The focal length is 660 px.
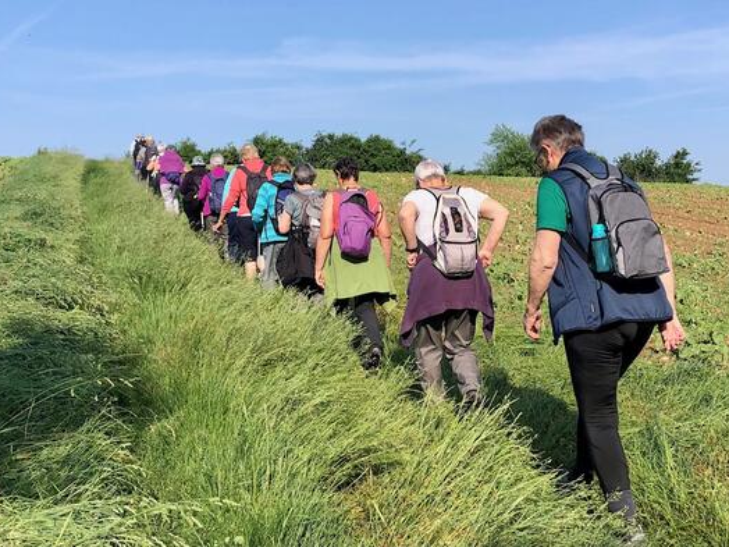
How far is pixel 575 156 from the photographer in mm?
3388

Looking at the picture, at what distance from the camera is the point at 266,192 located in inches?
282

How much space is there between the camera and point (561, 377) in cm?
596

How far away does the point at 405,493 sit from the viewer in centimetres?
296

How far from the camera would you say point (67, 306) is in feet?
16.7

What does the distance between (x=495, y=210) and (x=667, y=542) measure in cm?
227

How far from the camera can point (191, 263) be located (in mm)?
7461

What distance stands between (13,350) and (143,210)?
961cm

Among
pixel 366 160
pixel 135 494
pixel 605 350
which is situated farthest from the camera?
pixel 366 160

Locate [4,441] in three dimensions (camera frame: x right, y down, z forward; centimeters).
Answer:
(-156, 73, 282)

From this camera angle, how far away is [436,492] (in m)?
2.97

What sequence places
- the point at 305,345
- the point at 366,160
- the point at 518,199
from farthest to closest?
1. the point at 366,160
2. the point at 518,199
3. the point at 305,345

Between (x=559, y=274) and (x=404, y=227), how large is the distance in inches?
52.8

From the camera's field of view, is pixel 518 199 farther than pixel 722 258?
Yes

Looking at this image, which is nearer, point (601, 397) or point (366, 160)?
point (601, 397)

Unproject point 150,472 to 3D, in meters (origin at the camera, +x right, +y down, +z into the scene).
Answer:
(-0.97, 0.90, 2.96)

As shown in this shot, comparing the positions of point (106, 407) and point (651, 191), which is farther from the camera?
point (651, 191)

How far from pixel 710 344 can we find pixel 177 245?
6.57 m

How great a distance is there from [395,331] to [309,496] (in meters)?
4.47

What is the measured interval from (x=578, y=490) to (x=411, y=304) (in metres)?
1.57

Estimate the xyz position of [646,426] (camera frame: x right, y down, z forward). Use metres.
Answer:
(1.85, 1.01, 4.42)

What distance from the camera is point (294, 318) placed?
17.2 ft

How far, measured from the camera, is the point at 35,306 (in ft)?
15.2
